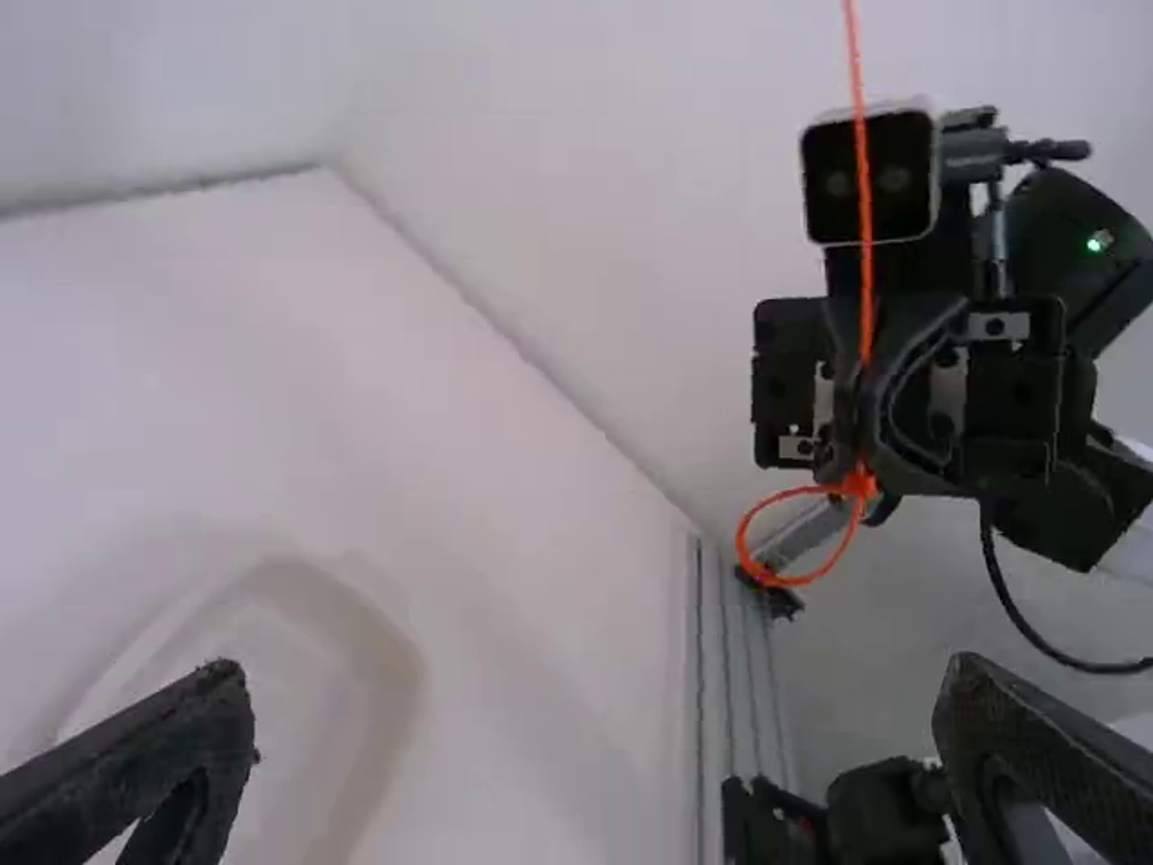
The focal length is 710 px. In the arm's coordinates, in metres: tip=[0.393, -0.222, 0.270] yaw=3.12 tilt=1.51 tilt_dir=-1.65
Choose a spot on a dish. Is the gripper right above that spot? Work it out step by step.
Dish: at (272, 651)
Spot straight below the gripper: below the picture
Offset right in the picture ≈ 0.017 m
Offset up in the picture ≈ 0.219 m
Picture right, in the arm's axes = (cos(yaw), sin(yaw)) = (cos(3.12), sin(3.12)) = (-1.000, 0.022)
Picture up, in the arm's axes = (-sin(yaw), cos(yaw)) = (-0.022, -1.000)
Move = offset right × picture right + offset up × picture up = 0.017 × (-1.000, 0.022) + 0.219 × (-0.022, -1.000) = (-0.022, -0.219) m
New position = tip + move = (0.393, -0.222) + (-0.022, -0.219) = (0.371, -0.441) m
Distance to move = √((-0.022)² + (-0.219)²) = 0.220 m
Lined up (within 0.02 m)? 0.220 ≥ 0.02, so no
